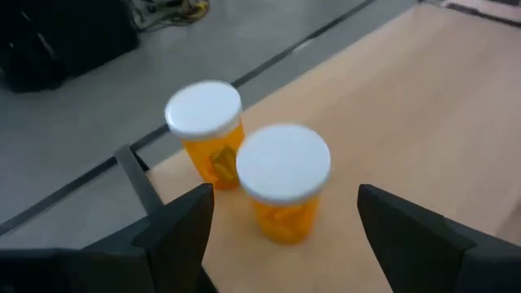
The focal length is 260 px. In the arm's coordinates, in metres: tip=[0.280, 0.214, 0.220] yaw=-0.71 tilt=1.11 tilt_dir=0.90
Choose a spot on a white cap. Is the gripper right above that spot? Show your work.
White cap: pixel (282, 155)
Where the gripper would land: (287, 202)
Gap right in the picture ≈ -0.001 m
Gap up in the picture ≈ 0.024 m
Picture right, in the arm's axes = (cos(yaw), sin(yaw)) = (cos(-0.71), sin(-0.71)) = (0.758, -0.652)
Picture up, in the arm's axes = (-sin(yaw), cos(yaw)) = (0.652, 0.758)
Move = gap right × picture right + gap up × picture up = -0.001 × (0.758, -0.652) + 0.024 × (0.652, 0.758) = (0.015, 0.019) m
Target = tip + move = (0.280, 0.214) + (0.015, 0.019) = (0.295, 0.233) m
Distance to move = √(0.015² + 0.019²) = 0.024 m
Lined up (within 0.02 m)? 0.024 ≥ 0.02, so no
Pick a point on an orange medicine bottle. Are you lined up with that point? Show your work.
Orange medicine bottle: pixel (203, 106)
Where the gripper would land: (287, 202)
Gap right in the picture ≈ -0.044 m
Gap up in the picture ≈ 0.061 m
Picture right, in the arm's axes = (cos(yaw), sin(yaw)) = (cos(-0.71), sin(-0.71)) = (0.758, -0.652)
Picture up, in the arm's axes = (-sin(yaw), cos(yaw)) = (0.652, 0.758)
Move = gap right × picture right + gap up × picture up = -0.044 × (0.758, -0.652) + 0.061 × (0.652, 0.758) = (0.006, 0.075) m
Target = tip + move = (0.280, 0.214) + (0.006, 0.075) = (0.286, 0.289) m
Distance to move = √(0.006² + 0.075²) = 0.075 m
Lined up (within 0.02 m)? 0.075 ≥ 0.02, so no
